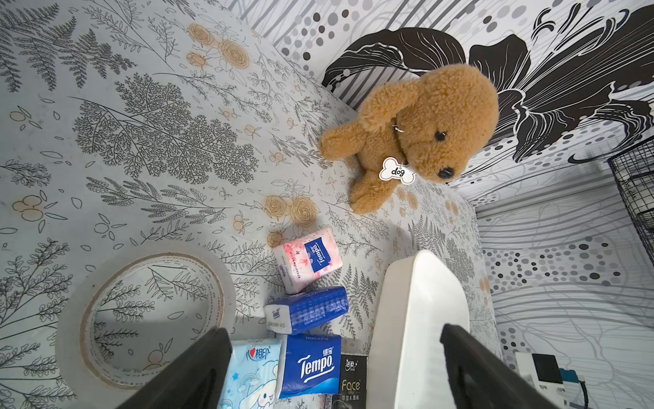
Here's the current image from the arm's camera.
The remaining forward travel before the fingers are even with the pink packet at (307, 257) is 14.7 centimetres.
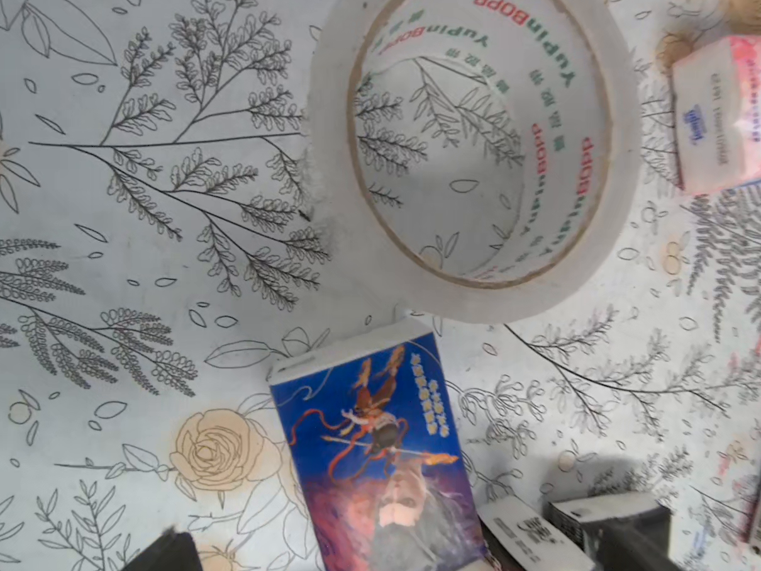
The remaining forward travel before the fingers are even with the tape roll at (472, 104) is 11.2 centimetres.
